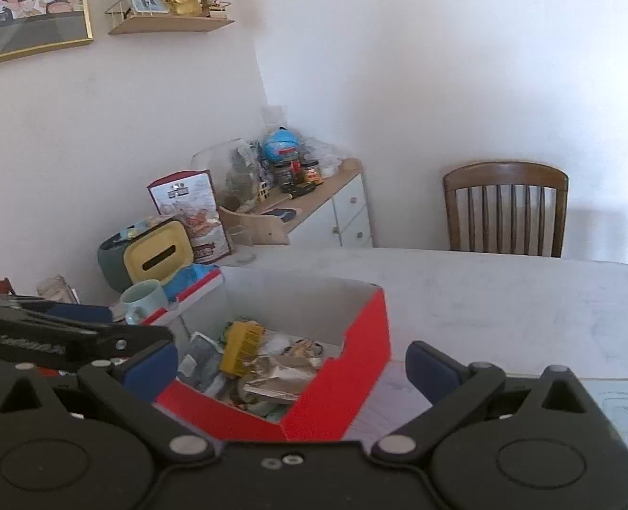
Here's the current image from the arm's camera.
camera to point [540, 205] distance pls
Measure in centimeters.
102.6
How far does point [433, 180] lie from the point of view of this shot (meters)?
1.238
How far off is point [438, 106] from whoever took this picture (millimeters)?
1104
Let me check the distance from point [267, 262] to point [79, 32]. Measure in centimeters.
77.7
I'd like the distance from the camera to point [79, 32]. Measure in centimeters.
61.3
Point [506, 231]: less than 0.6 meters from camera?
no
